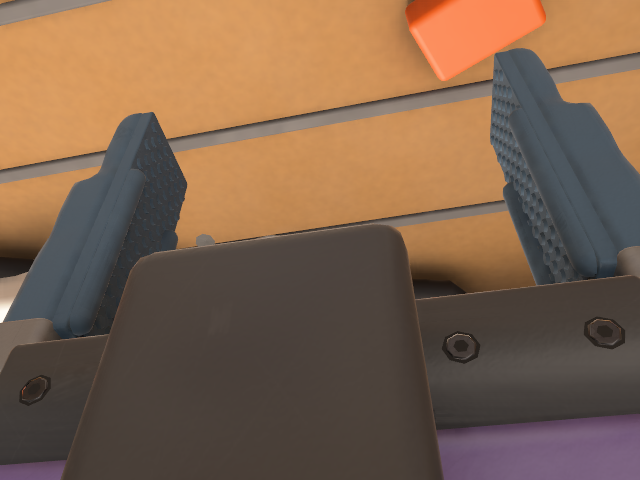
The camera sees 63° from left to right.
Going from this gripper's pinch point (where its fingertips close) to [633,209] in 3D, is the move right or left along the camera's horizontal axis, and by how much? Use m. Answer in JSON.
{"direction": "right", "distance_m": 0.053}

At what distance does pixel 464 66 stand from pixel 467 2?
0.03 meters

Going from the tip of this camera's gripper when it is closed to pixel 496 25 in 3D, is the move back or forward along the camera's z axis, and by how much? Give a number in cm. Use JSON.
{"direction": "forward", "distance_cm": 4.4}

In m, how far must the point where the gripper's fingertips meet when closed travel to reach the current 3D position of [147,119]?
0.05

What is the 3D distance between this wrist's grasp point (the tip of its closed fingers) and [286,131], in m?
0.10

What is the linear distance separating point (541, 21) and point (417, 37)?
0.05 metres

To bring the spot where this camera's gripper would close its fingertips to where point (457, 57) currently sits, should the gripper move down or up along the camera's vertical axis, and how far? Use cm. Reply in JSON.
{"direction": "up", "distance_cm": 3.8}

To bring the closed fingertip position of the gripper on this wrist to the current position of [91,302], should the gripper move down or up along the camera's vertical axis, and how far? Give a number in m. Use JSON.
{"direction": "down", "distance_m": 0.046}

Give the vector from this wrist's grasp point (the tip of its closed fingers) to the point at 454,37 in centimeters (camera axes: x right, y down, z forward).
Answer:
(5.0, -4.4, 4.7)

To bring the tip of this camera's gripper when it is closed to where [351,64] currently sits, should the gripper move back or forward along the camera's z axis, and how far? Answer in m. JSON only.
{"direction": "forward", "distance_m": 0.077}

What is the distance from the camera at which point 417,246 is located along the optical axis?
313 millimetres

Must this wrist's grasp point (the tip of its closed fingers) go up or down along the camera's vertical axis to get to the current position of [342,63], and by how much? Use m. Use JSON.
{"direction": "up", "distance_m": 0.044}

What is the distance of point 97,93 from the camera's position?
241 mm

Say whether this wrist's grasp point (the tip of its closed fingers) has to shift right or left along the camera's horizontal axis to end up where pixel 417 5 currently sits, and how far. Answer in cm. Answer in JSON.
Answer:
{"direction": "right", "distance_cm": 3.7}

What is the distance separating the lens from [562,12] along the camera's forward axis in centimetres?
21.5

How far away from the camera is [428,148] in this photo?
0.863 feet

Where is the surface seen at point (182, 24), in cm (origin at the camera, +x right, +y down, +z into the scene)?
(-5.7, -9.0, 21.9)

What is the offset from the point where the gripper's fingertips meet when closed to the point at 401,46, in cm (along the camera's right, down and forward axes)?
(3.3, -4.9, 7.1)

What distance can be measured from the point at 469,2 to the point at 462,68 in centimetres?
2.6

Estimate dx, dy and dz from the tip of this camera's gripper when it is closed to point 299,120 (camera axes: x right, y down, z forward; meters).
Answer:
(-0.011, -0.023, 0.095)
